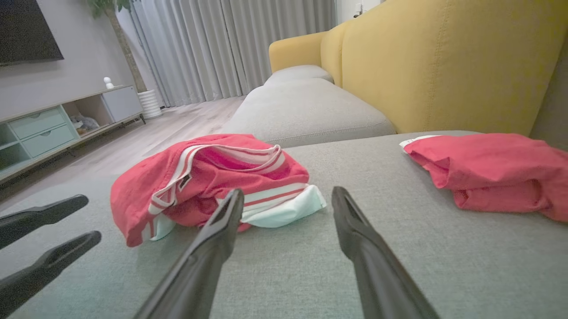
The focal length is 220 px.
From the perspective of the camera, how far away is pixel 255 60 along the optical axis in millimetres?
3279

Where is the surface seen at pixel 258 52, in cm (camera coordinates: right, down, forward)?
(-37.8, -185.6, 323.0)

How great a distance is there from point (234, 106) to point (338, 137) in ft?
7.962

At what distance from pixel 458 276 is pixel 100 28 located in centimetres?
385.2

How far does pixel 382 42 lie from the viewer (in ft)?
2.375

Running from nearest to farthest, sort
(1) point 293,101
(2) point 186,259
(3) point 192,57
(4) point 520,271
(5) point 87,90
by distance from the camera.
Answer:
(2) point 186,259, (4) point 520,271, (1) point 293,101, (5) point 87,90, (3) point 192,57

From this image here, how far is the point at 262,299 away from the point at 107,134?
3307mm

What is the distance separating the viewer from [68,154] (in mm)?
2112

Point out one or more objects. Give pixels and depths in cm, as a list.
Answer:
- padded yellow backrest (443, 66): 47.7 cm

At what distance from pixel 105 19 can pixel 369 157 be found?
3.810 metres

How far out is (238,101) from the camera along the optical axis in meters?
3.092

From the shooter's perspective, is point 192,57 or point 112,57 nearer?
point 112,57

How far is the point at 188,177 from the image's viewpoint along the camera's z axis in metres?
0.220

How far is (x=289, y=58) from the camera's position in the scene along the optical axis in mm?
2550

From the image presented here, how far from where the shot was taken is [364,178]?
0.298 metres

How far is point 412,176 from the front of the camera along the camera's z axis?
0.955 ft

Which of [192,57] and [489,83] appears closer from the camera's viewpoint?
[489,83]

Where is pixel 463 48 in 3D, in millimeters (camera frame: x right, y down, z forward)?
(383, -274, 449)
